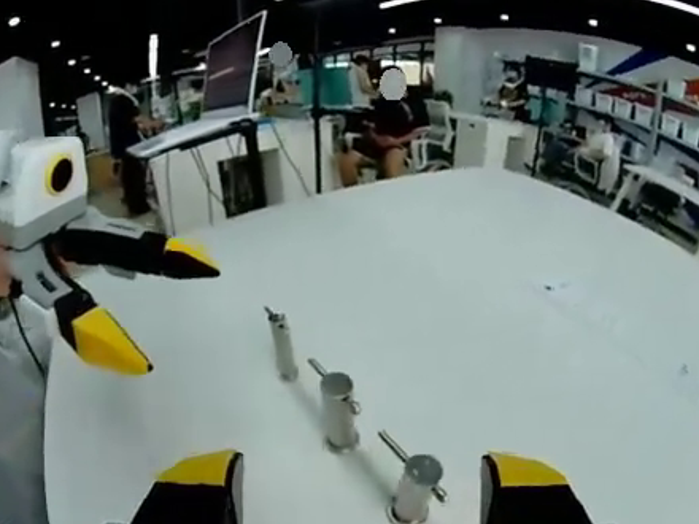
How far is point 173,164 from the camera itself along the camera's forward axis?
1679mm

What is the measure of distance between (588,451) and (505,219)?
0.47 metres

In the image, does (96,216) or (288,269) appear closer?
(96,216)

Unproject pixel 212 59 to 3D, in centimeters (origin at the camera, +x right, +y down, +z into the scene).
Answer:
(-36.9, -57.6, 75.7)

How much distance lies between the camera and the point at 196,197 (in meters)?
1.81

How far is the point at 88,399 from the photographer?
231 mm

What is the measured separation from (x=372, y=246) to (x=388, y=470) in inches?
12.88

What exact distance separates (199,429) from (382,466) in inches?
5.56

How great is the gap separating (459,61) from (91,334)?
6.00 m

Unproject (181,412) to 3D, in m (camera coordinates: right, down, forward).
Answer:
(-0.138, 0.119, 0.231)

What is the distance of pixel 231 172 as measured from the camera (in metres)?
2.32

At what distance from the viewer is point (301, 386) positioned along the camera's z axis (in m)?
0.26

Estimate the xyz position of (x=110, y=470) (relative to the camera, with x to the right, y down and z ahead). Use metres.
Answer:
(-0.186, 0.152, 0.172)

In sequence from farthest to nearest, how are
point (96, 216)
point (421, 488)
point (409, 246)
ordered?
point (409, 246) > point (96, 216) > point (421, 488)

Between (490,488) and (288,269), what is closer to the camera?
(490,488)

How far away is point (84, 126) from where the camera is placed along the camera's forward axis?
3360mm

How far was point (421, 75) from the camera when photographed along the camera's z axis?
5248mm

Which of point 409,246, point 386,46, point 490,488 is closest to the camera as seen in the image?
point 490,488

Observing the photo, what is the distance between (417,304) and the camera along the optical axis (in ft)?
1.17

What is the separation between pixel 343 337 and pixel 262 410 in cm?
10.7

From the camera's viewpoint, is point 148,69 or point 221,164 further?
point 148,69

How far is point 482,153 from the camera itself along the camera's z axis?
317.6 cm

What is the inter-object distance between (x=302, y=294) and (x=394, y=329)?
11.5cm
